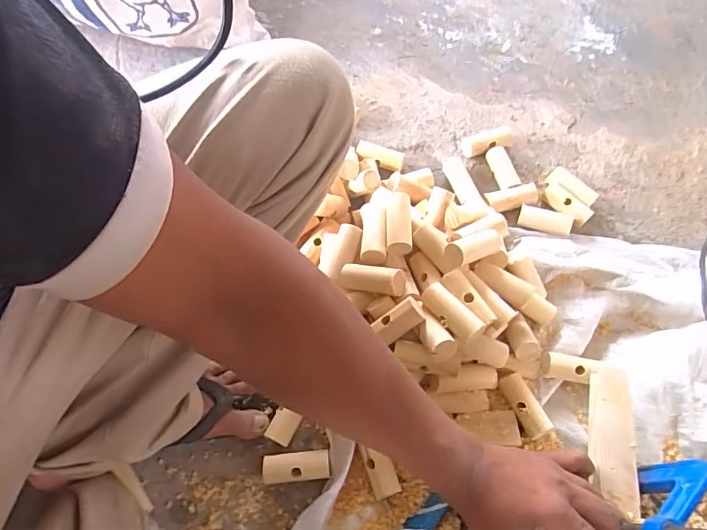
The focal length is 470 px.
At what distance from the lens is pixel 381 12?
0.914 m

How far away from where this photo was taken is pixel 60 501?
0.457 m

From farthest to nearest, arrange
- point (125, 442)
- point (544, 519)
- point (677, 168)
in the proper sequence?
1. point (677, 168)
2. point (125, 442)
3. point (544, 519)

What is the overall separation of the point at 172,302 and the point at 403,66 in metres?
0.751

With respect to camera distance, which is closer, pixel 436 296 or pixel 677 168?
pixel 436 296

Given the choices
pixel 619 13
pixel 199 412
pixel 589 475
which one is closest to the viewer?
pixel 589 475

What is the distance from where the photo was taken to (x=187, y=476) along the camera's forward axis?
545 mm

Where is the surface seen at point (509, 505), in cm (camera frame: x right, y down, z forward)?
(11.8, 18.2, 34.4)

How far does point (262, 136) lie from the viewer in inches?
15.38

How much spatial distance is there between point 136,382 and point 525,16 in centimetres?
91.7

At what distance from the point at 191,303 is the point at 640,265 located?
0.611 metres

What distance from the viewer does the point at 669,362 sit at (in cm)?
53.9

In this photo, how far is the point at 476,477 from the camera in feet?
1.198

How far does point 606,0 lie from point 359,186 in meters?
0.692

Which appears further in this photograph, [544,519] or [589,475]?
[589,475]

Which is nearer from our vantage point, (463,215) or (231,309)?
(231,309)

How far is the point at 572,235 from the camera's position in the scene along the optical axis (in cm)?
65.8

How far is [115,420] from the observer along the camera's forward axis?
0.455 m

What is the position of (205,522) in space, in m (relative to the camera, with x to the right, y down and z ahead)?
(-0.166, 0.291, 0.524)

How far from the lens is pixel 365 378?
0.978ft

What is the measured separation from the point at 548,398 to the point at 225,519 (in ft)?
1.330

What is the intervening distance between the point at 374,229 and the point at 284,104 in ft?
0.750

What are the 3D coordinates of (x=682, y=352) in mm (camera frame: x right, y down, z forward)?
(392, 104, 540)
